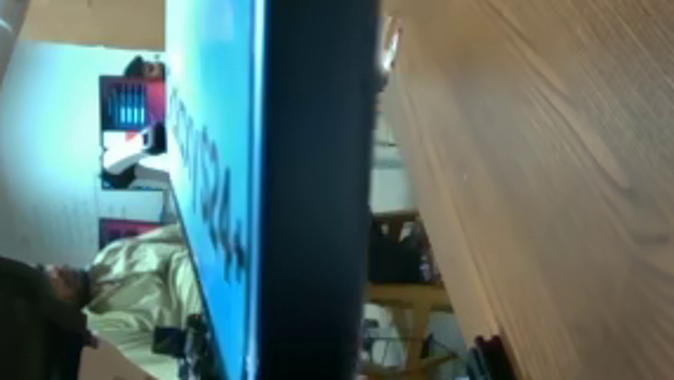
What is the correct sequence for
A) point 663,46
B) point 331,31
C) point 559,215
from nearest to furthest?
point 331,31, point 663,46, point 559,215

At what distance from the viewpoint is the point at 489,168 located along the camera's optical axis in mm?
650

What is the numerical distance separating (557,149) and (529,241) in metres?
0.08

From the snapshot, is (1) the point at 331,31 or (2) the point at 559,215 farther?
(2) the point at 559,215

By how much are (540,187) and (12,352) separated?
37.5 centimetres

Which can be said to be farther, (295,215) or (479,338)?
(479,338)

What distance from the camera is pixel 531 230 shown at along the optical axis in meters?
0.57

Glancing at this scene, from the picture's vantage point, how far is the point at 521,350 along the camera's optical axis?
1.925ft

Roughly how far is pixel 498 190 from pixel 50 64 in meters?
3.39

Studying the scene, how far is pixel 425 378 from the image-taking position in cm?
291.1

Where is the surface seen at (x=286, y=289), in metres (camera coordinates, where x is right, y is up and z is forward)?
(-0.003, -0.006, 0.049)

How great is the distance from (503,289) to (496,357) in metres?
0.05

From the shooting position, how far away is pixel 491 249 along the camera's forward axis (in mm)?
644

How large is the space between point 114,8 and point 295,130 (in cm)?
87.0

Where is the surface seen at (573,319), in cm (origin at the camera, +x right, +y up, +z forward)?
(15.1, -8.3, 51.6)

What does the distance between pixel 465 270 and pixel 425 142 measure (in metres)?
0.16

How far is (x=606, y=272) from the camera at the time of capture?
0.48m

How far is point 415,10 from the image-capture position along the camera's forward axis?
0.83 meters

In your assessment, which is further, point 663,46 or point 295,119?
point 663,46

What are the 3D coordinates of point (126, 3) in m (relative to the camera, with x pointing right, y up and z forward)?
(-0.242, 0.213, 0.850)

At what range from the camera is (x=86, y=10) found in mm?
852

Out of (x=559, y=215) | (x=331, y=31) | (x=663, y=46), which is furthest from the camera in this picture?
(x=559, y=215)

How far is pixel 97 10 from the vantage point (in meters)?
0.85
